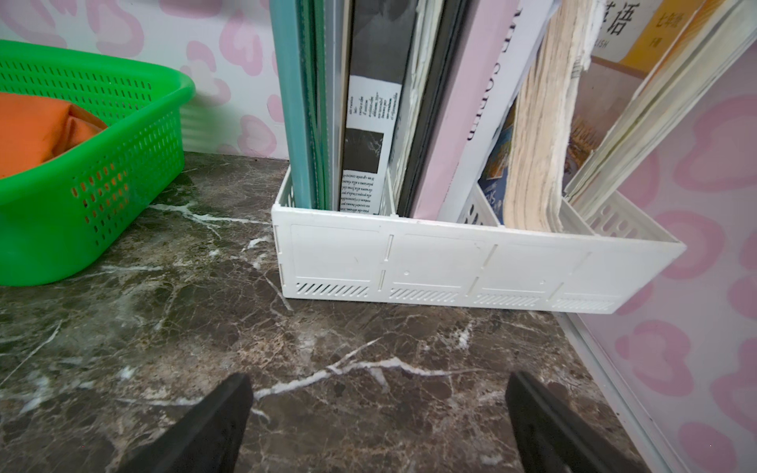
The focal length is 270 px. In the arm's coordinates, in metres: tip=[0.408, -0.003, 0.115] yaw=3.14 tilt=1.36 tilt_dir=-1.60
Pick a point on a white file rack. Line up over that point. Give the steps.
White file rack: pixel (348, 257)
Spot straight below the gripper: (355, 469)
Error right in the picture ≈ -0.017 m
Error up in the picture ≈ 0.108 m
Picture right, in the arm's axes = (cos(yaw), sin(yaw)) = (cos(3.14), sin(3.14)) = (-1.000, 0.002)
Picture up, in the arm's axes = (-sin(yaw), cos(yaw)) = (-0.002, -1.000)
Move = error right × picture right + error up × picture up = -0.017 × (-1.000, 0.002) + 0.108 × (-0.002, -1.000) = (0.017, -0.108) m
Target = tip + move = (0.408, -0.003) + (0.017, -0.108) = (0.425, -0.111) m
Length of the move = √(0.017² + (-0.108)²) = 0.109 m
Lined up before moving (within 0.02 m)? 0.109 ≥ 0.02, so no
